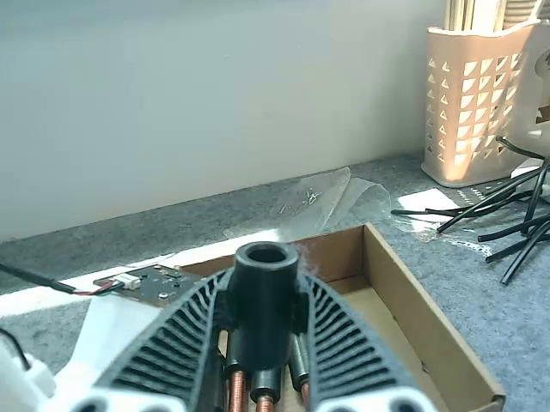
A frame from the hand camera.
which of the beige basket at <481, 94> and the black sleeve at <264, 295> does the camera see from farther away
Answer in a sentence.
In this photo, of the beige basket at <481, 94> and the black sleeve at <264, 295>, the more distant one is the beige basket.
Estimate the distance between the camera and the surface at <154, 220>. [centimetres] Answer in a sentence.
The surface at <154, 220> sits 45.3 cm from the camera.
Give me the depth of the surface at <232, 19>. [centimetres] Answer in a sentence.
The surface at <232, 19> has a depth from the camera of 40.6 cm.
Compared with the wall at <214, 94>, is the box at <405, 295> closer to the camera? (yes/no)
Yes
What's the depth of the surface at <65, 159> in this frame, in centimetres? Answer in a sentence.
Along the camera's viewing axis, the surface at <65, 159> is 43.0 cm out.
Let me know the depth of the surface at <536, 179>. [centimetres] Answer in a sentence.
In camera coordinates, the surface at <536, 179> has a depth of 35.9 cm.
